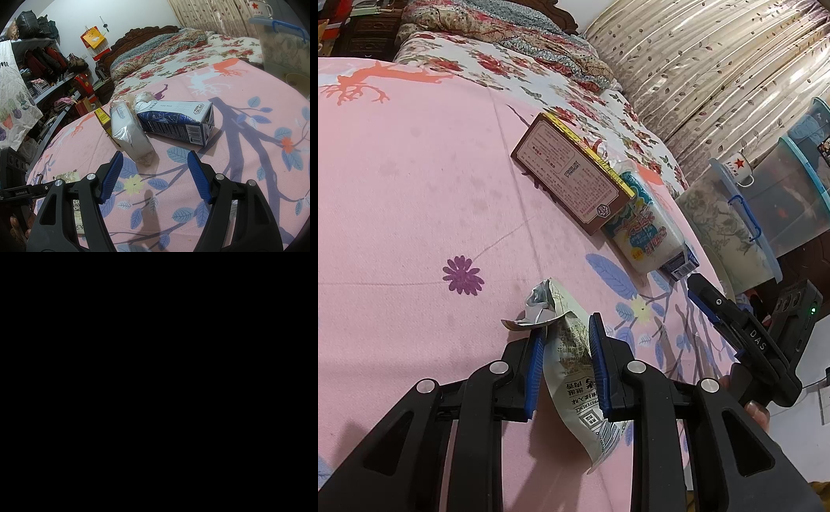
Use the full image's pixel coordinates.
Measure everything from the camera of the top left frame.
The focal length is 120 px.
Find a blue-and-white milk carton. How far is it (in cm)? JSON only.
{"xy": [174, 120], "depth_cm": 14.8}
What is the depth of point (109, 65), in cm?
191.5
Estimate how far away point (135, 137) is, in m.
0.151
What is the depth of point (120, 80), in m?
1.241
